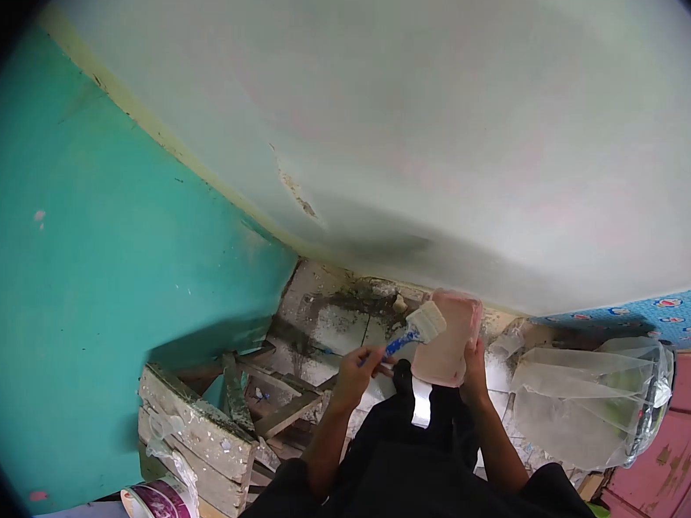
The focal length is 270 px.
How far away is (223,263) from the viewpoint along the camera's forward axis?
960 millimetres

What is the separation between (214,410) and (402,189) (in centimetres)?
69.0

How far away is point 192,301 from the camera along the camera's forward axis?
0.858 m

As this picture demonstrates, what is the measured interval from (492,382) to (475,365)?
1.065m

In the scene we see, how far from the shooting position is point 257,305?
1237 mm

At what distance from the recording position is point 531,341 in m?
1.203

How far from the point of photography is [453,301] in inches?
21.24

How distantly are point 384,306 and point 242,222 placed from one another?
85.0 centimetres

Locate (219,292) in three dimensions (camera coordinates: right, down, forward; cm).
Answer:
(-49.7, 12.7, 97.7)

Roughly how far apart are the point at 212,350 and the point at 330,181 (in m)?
0.928

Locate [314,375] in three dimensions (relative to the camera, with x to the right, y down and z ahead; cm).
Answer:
(-18.6, 66.1, 143.4)

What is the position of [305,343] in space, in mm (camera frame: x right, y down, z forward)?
(-231, 480, 1484)

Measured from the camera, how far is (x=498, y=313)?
1.291 meters

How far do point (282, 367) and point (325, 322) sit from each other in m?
0.389

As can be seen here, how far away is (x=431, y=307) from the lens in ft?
1.553

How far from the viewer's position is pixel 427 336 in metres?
0.461

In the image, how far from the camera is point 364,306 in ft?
4.757

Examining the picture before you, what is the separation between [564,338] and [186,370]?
180.8 cm
